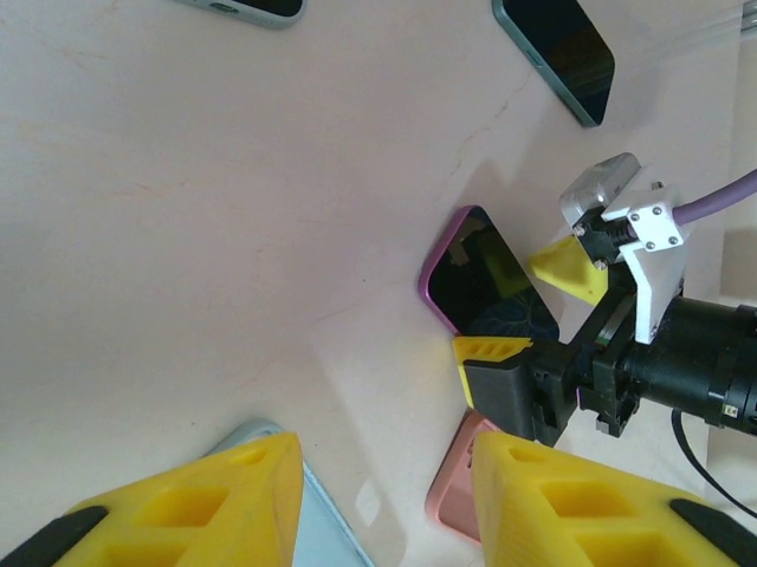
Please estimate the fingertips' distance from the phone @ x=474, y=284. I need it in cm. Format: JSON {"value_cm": 20.6}
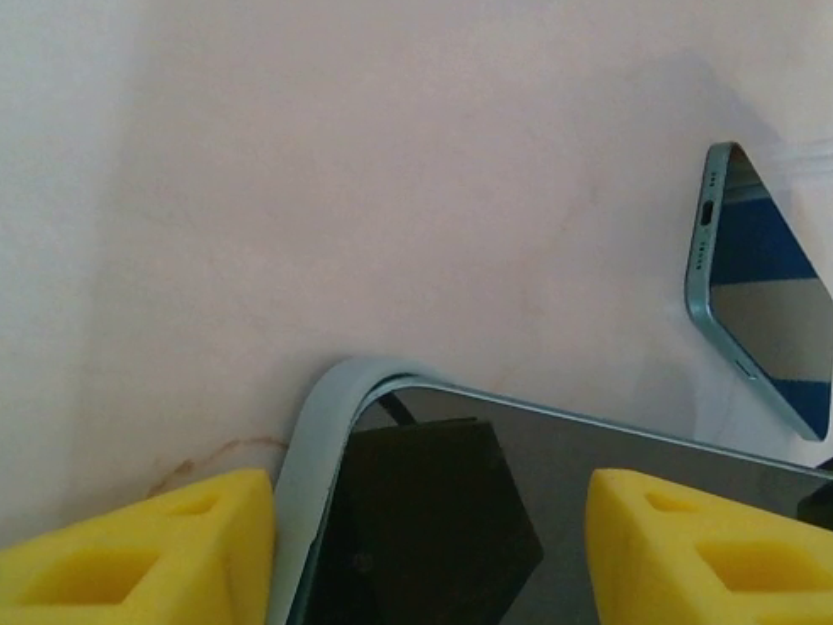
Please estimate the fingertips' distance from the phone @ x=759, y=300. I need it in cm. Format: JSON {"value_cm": 19.8}
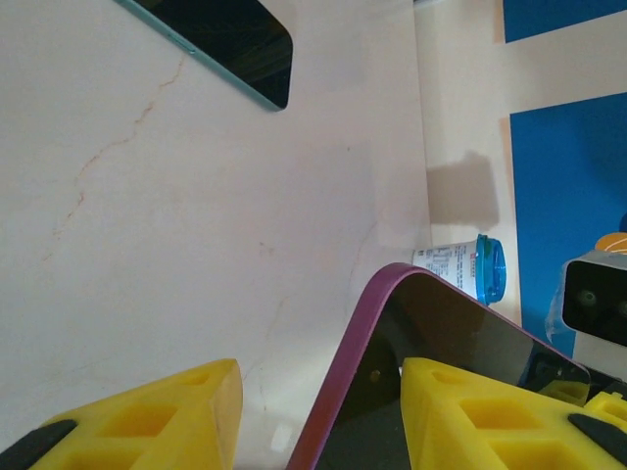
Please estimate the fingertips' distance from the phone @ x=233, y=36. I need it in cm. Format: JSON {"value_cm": 23.9}
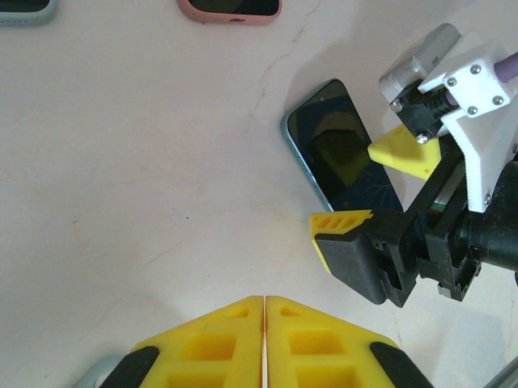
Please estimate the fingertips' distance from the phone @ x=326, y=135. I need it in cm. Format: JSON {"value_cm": 17.7}
